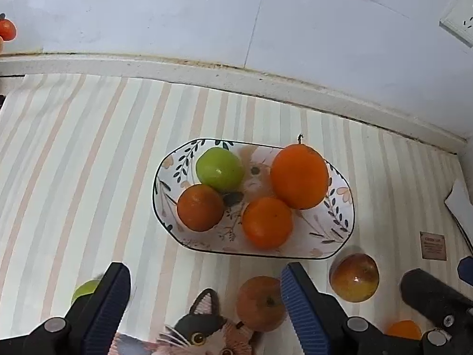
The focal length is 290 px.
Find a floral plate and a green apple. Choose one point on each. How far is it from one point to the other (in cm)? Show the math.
Floral plate: pixel (336, 222), depth ≈ 37.2 cm
Green apple: pixel (218, 169), depth ≈ 34.4 cm
Gap across the image ≈ 18.0 cm
Depth gap = 37.2 - 34.4 = 2.8 cm
Straight-line distance = sqrt(gap across the image^2 + depth gap^2) = sqrt(18.0^2 + 2.8^2) = 18.2 cm
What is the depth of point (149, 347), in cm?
29.8
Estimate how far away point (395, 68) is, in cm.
36.5
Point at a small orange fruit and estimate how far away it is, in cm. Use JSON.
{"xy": [404, 329], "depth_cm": 28.6}
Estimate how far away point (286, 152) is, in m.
0.341
